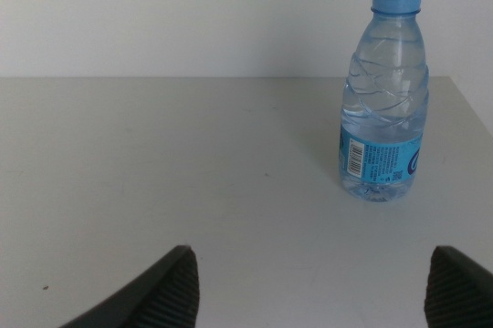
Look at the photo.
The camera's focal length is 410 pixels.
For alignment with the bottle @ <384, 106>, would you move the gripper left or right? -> Right
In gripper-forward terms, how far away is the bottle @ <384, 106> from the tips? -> ~19.5 cm
